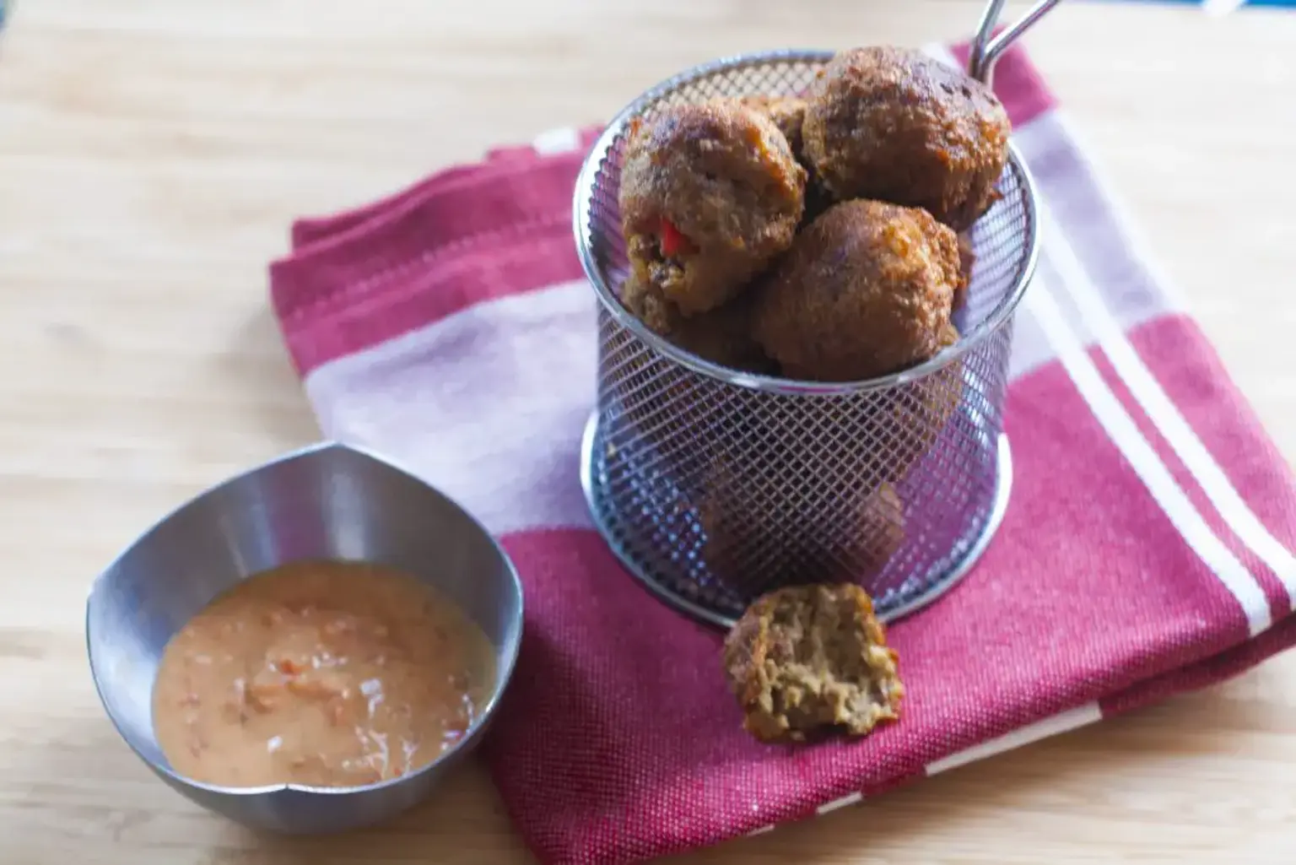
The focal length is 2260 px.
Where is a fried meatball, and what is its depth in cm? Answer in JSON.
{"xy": [708, 201], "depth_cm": 41.8}
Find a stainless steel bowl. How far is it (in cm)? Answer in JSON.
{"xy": [272, 537], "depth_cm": 46.7}
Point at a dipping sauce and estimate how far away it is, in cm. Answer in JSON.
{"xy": [319, 678], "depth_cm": 44.3}
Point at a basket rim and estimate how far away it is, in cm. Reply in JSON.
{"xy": [758, 379], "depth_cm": 42.5}
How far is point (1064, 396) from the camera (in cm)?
50.1
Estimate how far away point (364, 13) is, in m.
0.61
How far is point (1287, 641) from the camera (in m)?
0.46
